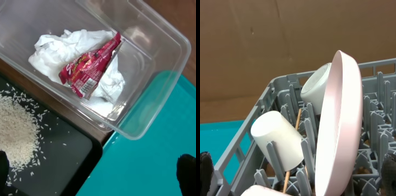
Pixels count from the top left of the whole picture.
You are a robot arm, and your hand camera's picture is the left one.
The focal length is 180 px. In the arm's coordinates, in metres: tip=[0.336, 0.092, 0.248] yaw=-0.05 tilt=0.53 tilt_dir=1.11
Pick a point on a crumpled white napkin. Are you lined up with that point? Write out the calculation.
Crumpled white napkin: pixel (55, 49)
Where the gripper would land: (63, 119)
Error right in the image: about -0.017 m
Error up in the image: about 0.124 m
Image right, in the arm's axes = (cos(yaw), sin(yaw)) = (cos(-0.05), sin(-0.05)) = (0.999, -0.050)
Image up, in the arm's axes = (-sin(yaw), cos(yaw)) = (0.050, 0.999)
Move = error right * image right + error up * image up = -0.017 * (0.999, -0.050) + 0.124 * (0.050, 0.999) = (-0.011, 0.125) m
Goal = tip + move = (0.336, 0.092) + (-0.011, 0.125) = (0.325, 0.217) m
Distance to move = sqrt((-0.011)^2 + 0.125^2) = 0.125 m
Lined up (within 0.02 m)? 0.125 >= 0.02, so no
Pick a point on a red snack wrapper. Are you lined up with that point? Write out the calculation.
Red snack wrapper: pixel (90, 68)
Where the gripper would land: (63, 119)
Error right in the image: about 0.042 m
Error up in the image: about 0.091 m
Image right, in the arm's axes = (cos(yaw), sin(yaw)) = (cos(-0.05), sin(-0.05)) = (0.999, -0.050)
Image up, in the arm's axes = (-sin(yaw), cos(yaw)) = (0.050, 0.999)
Move = error right * image right + error up * image up = 0.042 * (0.999, -0.050) + 0.091 * (0.050, 0.999) = (0.047, 0.089) m
Goal = tip + move = (0.336, 0.092) + (0.047, 0.089) = (0.383, 0.181) m
Distance to move = sqrt(0.047^2 + 0.089^2) = 0.101 m
Lined up (within 0.02 m)? 0.101 >= 0.02, so no
